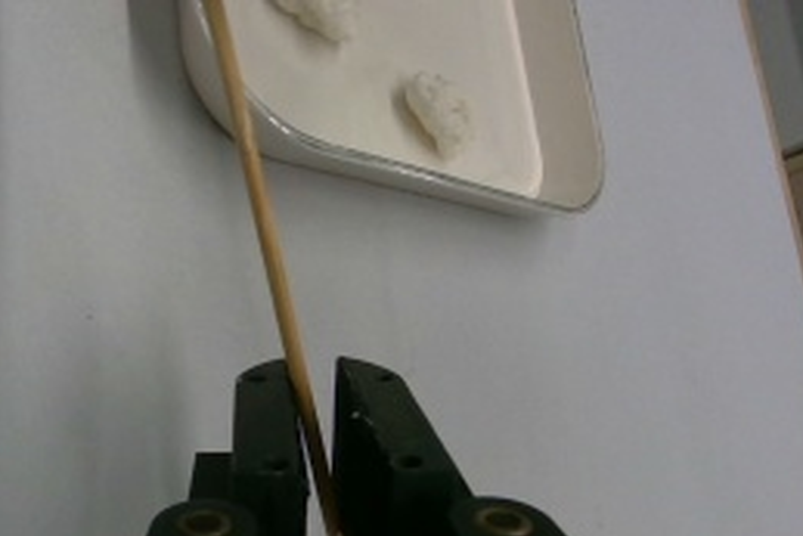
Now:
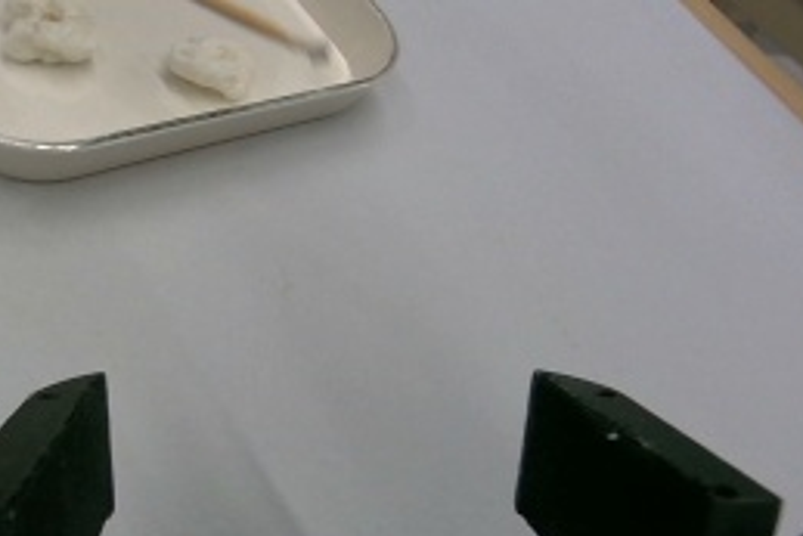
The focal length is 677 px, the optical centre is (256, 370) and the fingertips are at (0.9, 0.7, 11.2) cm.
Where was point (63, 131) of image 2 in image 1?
[291, 110]
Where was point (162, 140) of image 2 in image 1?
[374, 172]
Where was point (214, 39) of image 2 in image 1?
[458, 88]
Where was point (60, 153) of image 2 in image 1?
[283, 135]
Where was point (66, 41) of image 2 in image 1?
[337, 17]
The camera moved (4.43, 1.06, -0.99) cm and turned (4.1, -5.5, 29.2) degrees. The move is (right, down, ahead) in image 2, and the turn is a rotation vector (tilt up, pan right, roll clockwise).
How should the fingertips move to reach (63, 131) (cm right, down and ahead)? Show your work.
In image 1: (291, 110)
Lens distortion: small
Without the rotation = (291, 110) rotated by (-4.1, 5.5, -29.2) degrees = (235, 162)
Shift in x = 235 - 63 = 172 px
Pixels from centre = 235 - 256 = -21 px
Depth = (focal length * move right - pixels from centre * move ahead) / shift = (677 * 4.43 - (-21) * (-0.99)) / 172 = (2999.11 - 20.79) / 172 = 2978.32 / 172 = 17.3 cm
Right of the camera = (x - centre x) * depth / focal length = (63 - 256) * 17.3 / 677 = -4.9 cm
Down from the camera = (y - centre y) * depth / focal length = (131 - 370) * 17.3 / 677 = -6.1 cm
Offset = (right, down, depth) - fingertips = (-4.9, -6.1, 17.3) - (0.9, 0.7, 11.2) = (-5.8, -6.8, 6.1) cm
Between the fingers? no
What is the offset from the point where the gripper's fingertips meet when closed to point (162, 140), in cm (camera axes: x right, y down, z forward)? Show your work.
In image 1: (374, 172)
Lens distortion: small
Without the rotation = (374, 172) rotated by (-4.1, 5.5, -29.2) degrees = (336, 171)
Shift in x = 336 - 162 = 174 px
Pixels from centre = 336 - 256 = 80 px
Depth = (focal length * move right - pixels from centre * move ahead) / shift = (677 * 4.43 - 80 * (-0.99)) / 174 = (2999.11 - (-79.2)) / 174 = 3078.31 / 174 = 17.7 cm
Right of the camera = (x - centre x) * depth / focal length = (162 - 256) * 17.7 / 677 = -2.5 cm
Down from the camera = (y - centre y) * depth / focal length = (140 - 370) * 17.7 / 677 = -6.0 cm
Offset = (right, down, depth) - fingertips = (-2.5, -6.0, 17.7) - (0.9, 0.7, 11.2) = (-3.4, -6.7, 6.5) cm
Between the fingers? no
